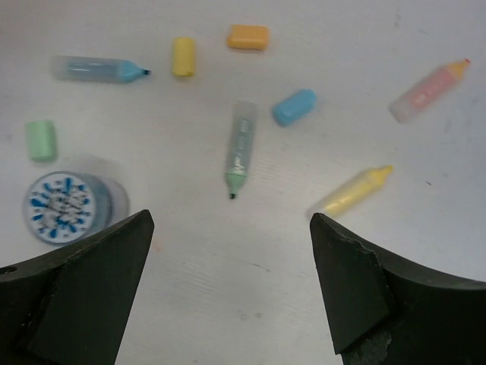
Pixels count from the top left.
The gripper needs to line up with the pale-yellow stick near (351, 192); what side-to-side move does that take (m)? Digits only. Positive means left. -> -0.12
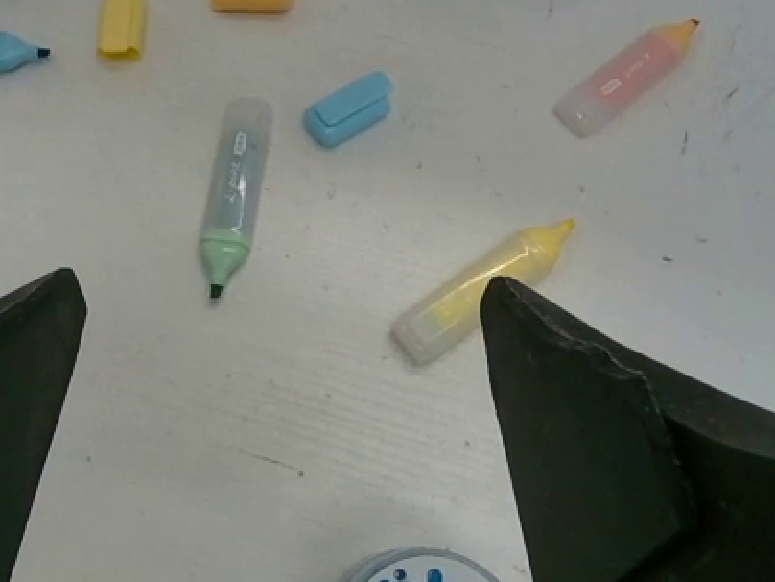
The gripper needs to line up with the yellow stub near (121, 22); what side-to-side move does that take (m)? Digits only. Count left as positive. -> 0.09
